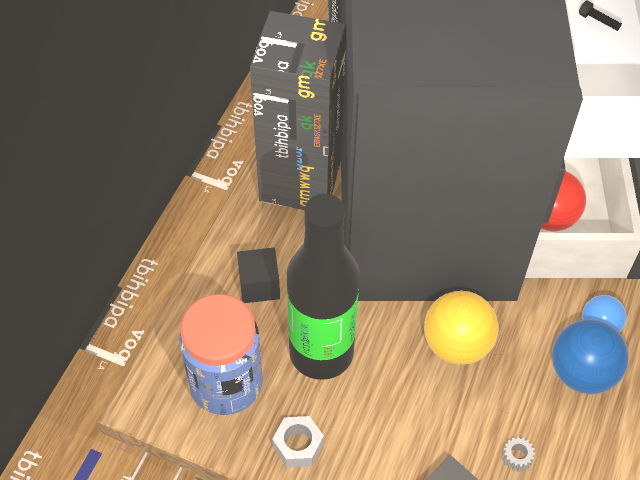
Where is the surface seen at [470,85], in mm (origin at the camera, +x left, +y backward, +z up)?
(-110, -796, 113)

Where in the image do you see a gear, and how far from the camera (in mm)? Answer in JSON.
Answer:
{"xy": [521, 447], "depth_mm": 952}

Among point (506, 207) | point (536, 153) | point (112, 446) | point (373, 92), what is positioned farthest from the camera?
point (112, 446)

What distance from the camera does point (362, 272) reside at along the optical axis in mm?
994

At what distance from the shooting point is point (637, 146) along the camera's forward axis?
86.8 centimetres

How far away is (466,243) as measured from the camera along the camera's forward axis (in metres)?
0.953

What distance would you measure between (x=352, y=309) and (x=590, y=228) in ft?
0.966

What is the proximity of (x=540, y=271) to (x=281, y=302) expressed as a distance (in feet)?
0.810

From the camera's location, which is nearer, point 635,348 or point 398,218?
point 398,218

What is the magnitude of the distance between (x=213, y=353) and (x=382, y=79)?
261mm

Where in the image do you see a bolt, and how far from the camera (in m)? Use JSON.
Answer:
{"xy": [598, 15], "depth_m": 0.949}

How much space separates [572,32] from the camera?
0.950 m

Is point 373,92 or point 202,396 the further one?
point 202,396

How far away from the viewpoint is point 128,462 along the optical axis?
1.693 m

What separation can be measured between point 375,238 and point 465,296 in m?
0.099

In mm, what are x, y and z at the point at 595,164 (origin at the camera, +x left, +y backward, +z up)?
(-281, -1110, 77)

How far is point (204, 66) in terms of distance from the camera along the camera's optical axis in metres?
1.891

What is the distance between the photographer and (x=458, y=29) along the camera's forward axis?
0.826 meters

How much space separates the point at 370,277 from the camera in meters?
1.002
